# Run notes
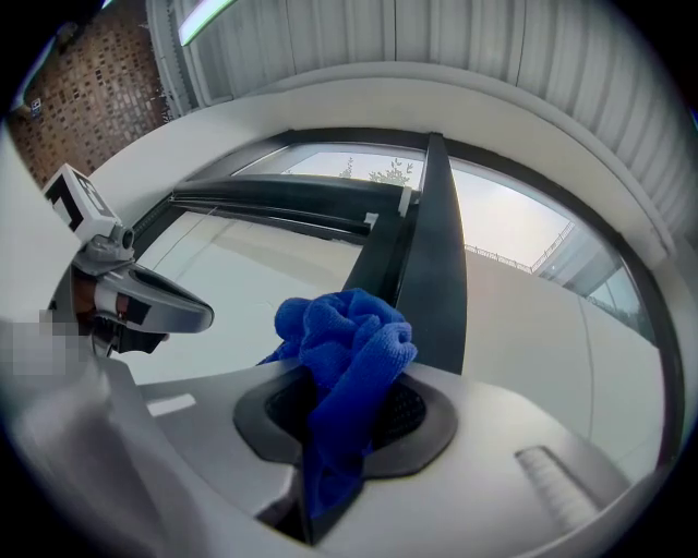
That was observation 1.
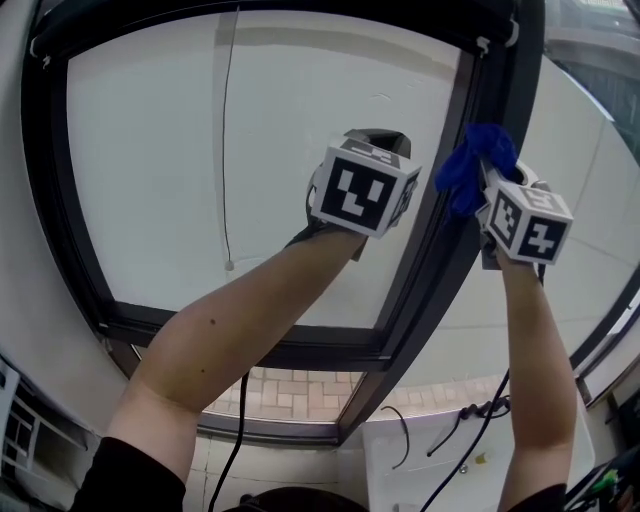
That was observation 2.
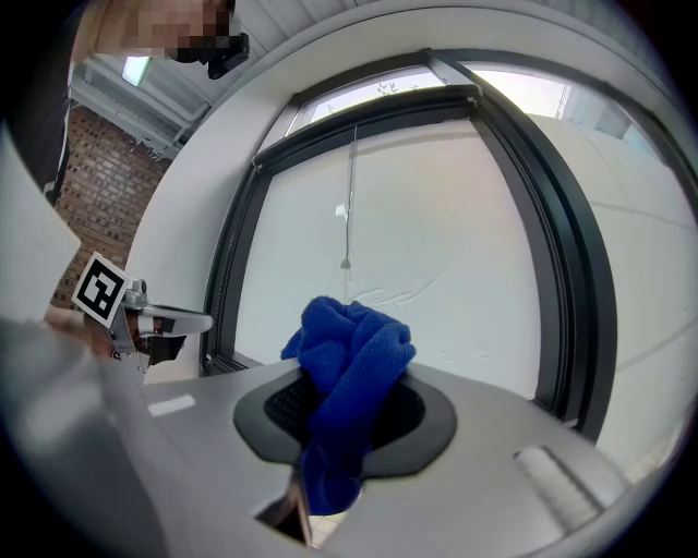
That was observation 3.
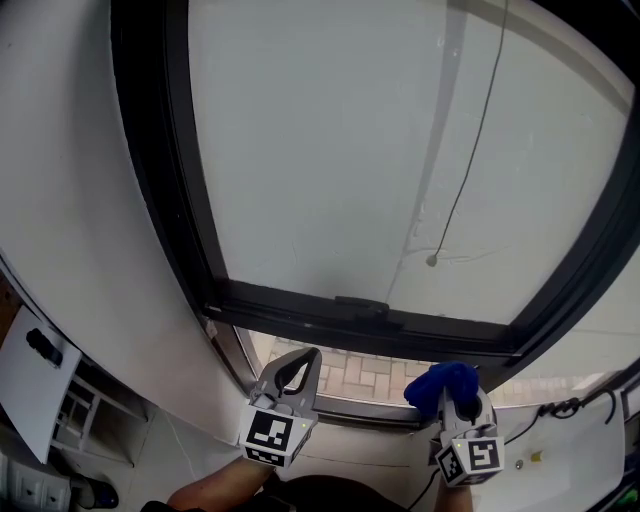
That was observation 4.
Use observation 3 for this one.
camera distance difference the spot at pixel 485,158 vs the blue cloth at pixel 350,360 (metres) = 0.214
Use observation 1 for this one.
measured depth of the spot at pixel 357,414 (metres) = 0.069
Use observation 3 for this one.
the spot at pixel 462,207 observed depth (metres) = 0.297
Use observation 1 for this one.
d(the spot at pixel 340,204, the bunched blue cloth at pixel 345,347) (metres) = 0.201
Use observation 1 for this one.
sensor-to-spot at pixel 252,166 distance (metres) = 0.759
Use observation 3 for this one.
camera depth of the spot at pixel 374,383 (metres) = 0.066
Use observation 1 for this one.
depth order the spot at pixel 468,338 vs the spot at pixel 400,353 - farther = spot at pixel 468,338
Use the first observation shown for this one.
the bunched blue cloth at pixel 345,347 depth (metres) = 0.088
